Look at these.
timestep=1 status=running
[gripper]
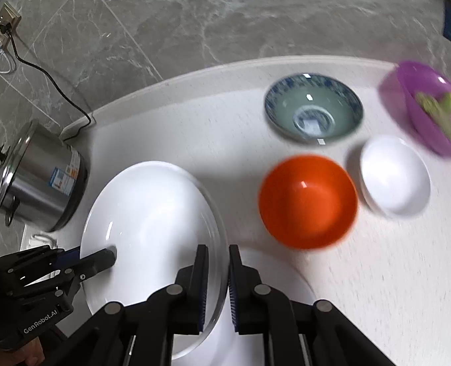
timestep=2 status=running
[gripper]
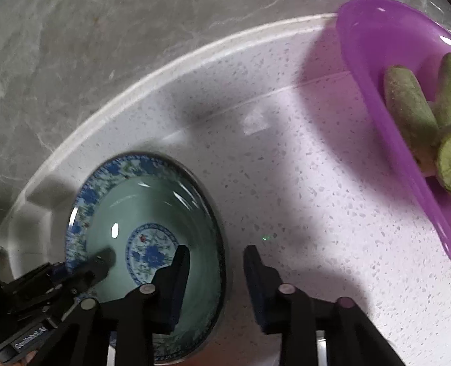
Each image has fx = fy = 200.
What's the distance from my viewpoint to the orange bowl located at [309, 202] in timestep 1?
23.5 centimeters.

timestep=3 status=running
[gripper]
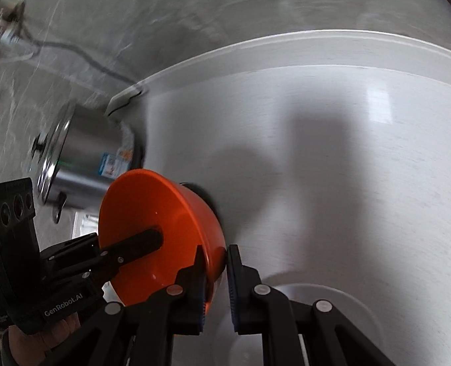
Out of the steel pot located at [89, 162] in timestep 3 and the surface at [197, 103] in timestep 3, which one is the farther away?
The surface at [197, 103] in timestep 3.

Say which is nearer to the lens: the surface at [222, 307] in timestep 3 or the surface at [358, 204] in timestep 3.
The surface at [358, 204] in timestep 3.

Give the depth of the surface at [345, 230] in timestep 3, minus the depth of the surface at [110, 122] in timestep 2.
4.7 centimeters.

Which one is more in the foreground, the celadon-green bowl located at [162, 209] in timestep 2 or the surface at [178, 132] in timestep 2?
The celadon-green bowl located at [162, 209] in timestep 2.

